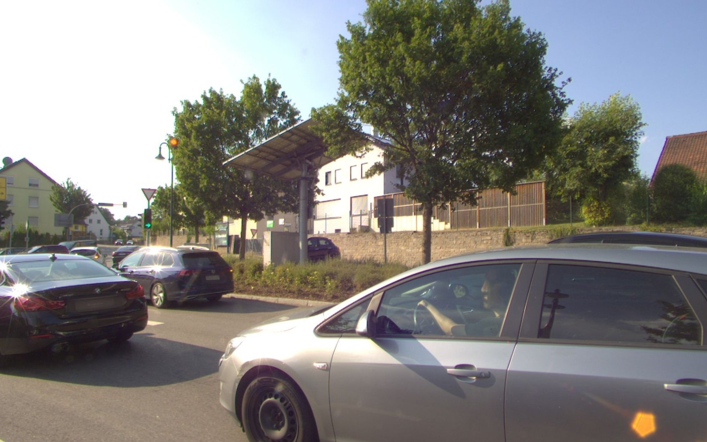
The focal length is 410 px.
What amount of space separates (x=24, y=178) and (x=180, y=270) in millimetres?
64708

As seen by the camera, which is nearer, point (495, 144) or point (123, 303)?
point (123, 303)

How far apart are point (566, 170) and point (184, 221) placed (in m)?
24.0

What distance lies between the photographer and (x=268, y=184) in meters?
17.6

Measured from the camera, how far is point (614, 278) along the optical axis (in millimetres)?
1986

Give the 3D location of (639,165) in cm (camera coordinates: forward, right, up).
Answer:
(2182, 1465, 274)

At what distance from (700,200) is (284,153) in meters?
17.6

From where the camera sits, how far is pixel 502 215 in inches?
1019

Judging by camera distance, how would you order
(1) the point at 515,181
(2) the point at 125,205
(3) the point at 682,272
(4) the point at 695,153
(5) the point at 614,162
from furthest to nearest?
1. (2) the point at 125,205
2. (4) the point at 695,153
3. (5) the point at 614,162
4. (1) the point at 515,181
5. (3) the point at 682,272

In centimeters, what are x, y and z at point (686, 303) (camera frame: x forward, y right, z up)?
(207, 164, -39)

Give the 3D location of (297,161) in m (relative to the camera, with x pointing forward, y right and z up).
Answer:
(15.26, -2.07, 2.09)

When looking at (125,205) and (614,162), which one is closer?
(614,162)

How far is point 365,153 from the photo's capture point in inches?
426

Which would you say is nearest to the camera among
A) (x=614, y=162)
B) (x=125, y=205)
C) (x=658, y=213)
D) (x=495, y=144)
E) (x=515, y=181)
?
(x=495, y=144)

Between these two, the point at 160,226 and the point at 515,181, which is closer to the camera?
the point at 515,181

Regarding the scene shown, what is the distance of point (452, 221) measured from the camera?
28.4 meters

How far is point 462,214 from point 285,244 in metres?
16.1

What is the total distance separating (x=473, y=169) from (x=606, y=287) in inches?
317

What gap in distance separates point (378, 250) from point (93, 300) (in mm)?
25560

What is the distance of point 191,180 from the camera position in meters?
16.2

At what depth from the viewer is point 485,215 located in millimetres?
26678

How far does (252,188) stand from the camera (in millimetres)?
17946

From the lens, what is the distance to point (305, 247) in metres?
14.4
